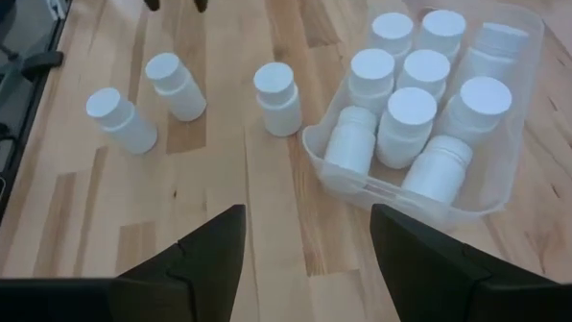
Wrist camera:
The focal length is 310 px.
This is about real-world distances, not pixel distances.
[request] How far would I have to move to get from the point at (83, 274) to the point at (426, 248) in a straight line?
[reply] ~32.3 cm
[request] How far away from the viewer does the point at (83, 274) sit?
[reply] ~28.7 cm
[request] The point at (426, 248) or the point at (532, 41): which one is farther away from the camera?
[reply] the point at (532, 41)
[request] From where the camera is, is the point at (3, 81) the more distant one compared to the point at (477, 138)? Return a boolean.
[reply] true
[request] Need depth of the point at (48, 181) from the camera.
[reply] ~34.3 cm
[request] is the point at (154, 171) further away than 67 cm from cam
Return a boolean.
[reply] false
[request] Please give distance of the point at (532, 41) from the point at (477, 138).
[reply] ~18.7 cm
